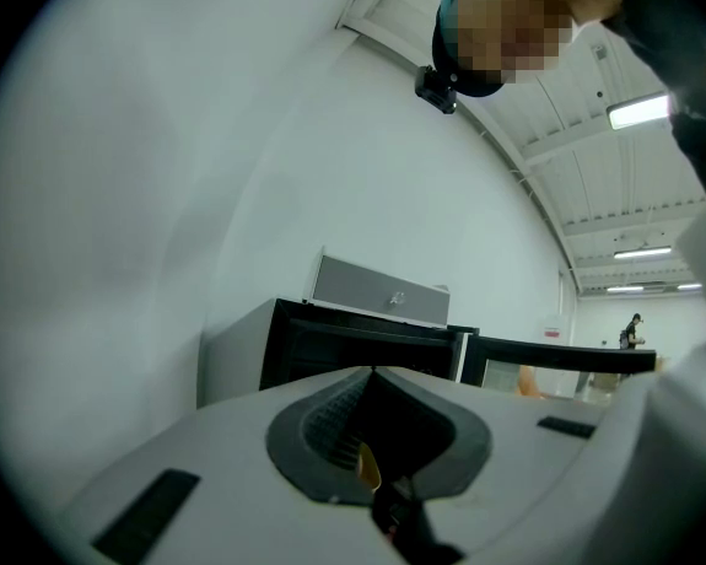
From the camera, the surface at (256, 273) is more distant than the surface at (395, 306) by 9.4 inches.
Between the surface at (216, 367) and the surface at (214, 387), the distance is 2.6 inches.
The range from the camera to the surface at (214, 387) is 17.8 inches.
